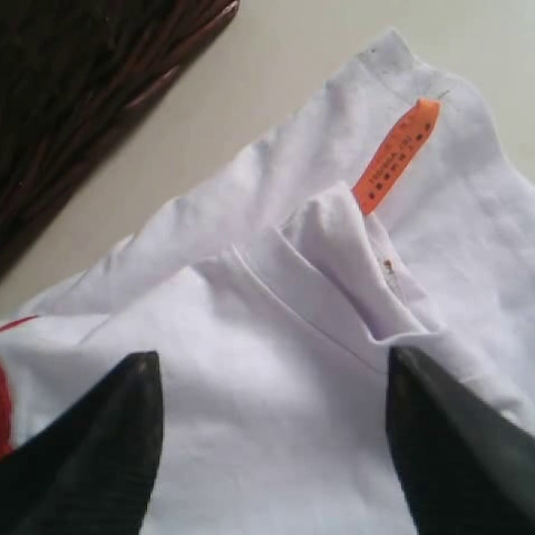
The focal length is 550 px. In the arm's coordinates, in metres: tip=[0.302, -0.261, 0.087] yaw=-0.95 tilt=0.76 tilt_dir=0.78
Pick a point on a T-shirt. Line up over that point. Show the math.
T-shirt: pixel (246, 378)
Spot straight below the gripper: (307, 419)
Gap right in the image ≈ -0.022 m
Gap up in the image ≈ 0.014 m
Image right, in the arm's axes = (cos(yaw), sin(yaw)) = (cos(-0.95), sin(-0.95)) = (0.582, -0.813)
Image up, in the arm's axes = (-sin(yaw), cos(yaw)) = (0.813, 0.582)
Move = gap right × image right + gap up × image up = -0.022 × (0.582, -0.813) + 0.014 × (0.813, 0.582) = (-0.001, 0.026) m
Goal = tip + move = (0.302, -0.261) + (-0.001, 0.026) = (0.301, -0.235) m
Length of the move = √((-0.001)² + 0.026²) = 0.026 m
Lined up before moving (within 0.02 m)? 0.026 ≥ 0.02, so no
